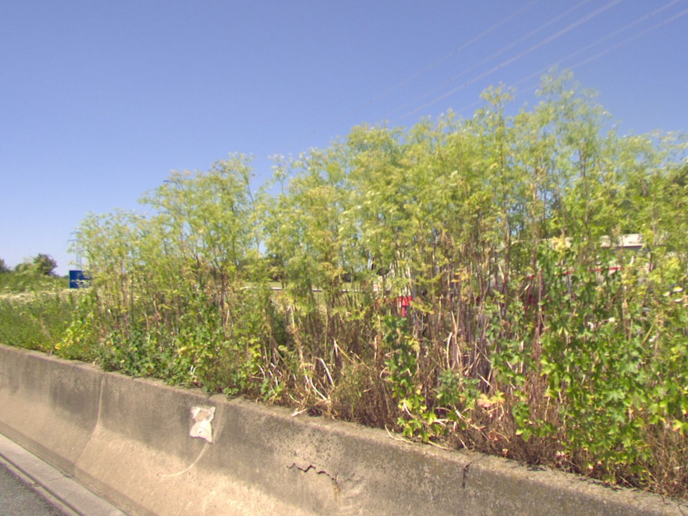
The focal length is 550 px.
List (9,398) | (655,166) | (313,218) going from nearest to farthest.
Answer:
(655,166), (313,218), (9,398)

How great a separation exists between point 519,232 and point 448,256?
0.40 meters

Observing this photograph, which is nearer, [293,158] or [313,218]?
[313,218]

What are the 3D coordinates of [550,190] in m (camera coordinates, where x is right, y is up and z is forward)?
(1.17, 0.37, 3.04)

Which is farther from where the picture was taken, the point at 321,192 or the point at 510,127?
the point at 321,192

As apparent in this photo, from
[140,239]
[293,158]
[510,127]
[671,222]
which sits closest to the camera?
[671,222]

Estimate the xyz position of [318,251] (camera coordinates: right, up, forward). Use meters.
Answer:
(-0.14, 0.04, 3.22)

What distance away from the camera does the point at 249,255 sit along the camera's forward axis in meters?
4.01

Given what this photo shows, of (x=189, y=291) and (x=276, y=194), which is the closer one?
(x=276, y=194)

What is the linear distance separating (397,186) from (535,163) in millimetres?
855

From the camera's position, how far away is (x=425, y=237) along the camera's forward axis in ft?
9.48

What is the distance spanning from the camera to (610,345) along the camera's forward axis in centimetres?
297

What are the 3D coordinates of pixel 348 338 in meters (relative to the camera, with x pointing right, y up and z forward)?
(0.04, -0.53, 3.72)

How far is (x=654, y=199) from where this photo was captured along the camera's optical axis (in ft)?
7.59

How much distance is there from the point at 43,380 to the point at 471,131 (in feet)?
16.5

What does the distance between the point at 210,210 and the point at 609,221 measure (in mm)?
3262

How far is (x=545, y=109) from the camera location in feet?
8.10

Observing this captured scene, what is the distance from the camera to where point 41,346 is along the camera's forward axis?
6.78 m

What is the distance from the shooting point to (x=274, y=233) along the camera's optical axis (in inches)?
137

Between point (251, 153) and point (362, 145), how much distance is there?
0.80 meters

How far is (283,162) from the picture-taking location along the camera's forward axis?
4.32 metres

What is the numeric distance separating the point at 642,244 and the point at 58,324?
6864 mm

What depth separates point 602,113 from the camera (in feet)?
7.71
